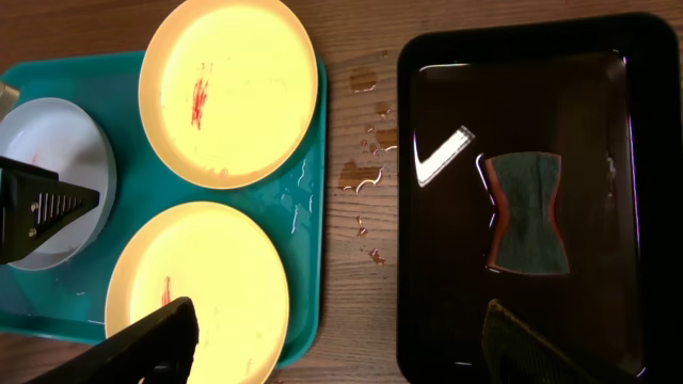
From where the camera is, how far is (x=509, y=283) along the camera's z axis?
276mm

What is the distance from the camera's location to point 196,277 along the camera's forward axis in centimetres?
33.2

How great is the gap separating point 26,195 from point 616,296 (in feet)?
1.457

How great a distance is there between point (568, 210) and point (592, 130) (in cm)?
6.6

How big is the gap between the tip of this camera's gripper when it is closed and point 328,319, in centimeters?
23.0

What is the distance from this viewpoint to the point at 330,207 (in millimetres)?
318

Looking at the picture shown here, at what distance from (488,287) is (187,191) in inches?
11.61

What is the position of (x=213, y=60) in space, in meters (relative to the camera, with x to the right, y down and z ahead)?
(-0.123, -0.129, 0.342)

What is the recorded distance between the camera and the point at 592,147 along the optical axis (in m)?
0.269

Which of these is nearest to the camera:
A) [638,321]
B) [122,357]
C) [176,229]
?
[122,357]

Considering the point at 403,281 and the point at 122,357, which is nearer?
the point at 122,357

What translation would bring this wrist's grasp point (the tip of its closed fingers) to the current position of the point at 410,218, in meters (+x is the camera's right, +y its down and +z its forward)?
(0.062, -0.011, 0.203)

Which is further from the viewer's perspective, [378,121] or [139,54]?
[139,54]

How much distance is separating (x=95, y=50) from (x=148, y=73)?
0.120m

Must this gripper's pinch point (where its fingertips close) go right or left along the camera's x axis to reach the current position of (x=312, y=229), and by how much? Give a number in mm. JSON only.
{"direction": "left", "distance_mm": 24}

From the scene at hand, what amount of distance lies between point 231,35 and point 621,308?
1.327 feet

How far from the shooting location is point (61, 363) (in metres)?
0.373

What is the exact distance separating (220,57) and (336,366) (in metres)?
0.311

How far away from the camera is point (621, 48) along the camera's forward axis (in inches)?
10.34

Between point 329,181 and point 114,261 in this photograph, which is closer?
point 329,181

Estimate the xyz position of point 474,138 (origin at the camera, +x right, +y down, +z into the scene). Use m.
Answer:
(0.115, -0.044, 0.291)

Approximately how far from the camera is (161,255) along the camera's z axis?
1.121 feet

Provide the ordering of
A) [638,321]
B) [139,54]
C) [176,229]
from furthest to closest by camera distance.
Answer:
[139,54], [176,229], [638,321]

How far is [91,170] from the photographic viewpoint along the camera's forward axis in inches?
14.90

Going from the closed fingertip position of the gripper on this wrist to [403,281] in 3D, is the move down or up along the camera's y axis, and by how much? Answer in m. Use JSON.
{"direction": "down", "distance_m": 0.041}

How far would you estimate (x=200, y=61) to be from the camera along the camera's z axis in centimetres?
34.4

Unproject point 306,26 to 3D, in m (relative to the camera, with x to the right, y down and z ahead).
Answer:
(-0.031, -0.162, 0.339)
